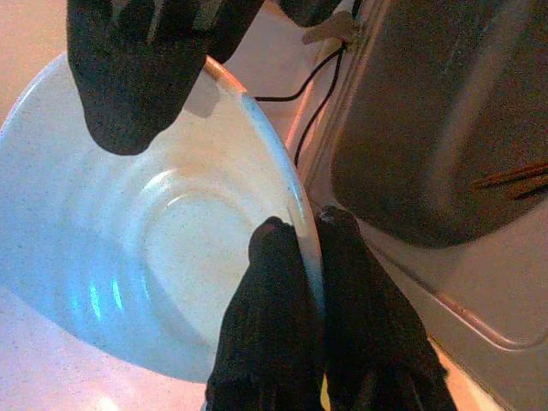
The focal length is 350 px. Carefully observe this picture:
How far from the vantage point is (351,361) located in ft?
0.198

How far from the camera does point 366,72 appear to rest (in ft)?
1.473

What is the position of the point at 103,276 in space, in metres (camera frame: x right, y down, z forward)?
(-0.083, 0.031, 0.165)

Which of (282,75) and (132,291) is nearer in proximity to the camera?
(132,291)

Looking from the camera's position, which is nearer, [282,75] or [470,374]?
[470,374]

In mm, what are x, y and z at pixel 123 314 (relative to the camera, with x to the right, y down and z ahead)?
(-72, 49, 162)

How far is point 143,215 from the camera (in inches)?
6.25

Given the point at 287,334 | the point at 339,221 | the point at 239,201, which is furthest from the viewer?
the point at 239,201

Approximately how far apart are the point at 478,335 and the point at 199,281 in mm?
133

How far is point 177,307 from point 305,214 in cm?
10.2

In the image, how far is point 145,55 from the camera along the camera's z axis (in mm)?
72

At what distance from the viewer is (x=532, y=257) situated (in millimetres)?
151

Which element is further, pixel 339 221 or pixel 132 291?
pixel 132 291

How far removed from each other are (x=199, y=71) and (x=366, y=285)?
0.205ft

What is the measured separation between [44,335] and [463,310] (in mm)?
204

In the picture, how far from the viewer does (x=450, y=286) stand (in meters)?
0.189

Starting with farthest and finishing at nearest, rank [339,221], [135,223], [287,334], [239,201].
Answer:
1. [135,223]
2. [239,201]
3. [339,221]
4. [287,334]

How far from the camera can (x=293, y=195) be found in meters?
0.076

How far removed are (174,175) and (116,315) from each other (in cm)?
7.3

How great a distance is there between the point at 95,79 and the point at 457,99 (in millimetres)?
496

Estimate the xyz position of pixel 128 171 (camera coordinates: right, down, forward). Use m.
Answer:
(-0.065, -0.017, 0.153)

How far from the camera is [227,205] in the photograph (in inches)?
5.31

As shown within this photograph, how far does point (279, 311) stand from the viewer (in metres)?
0.063
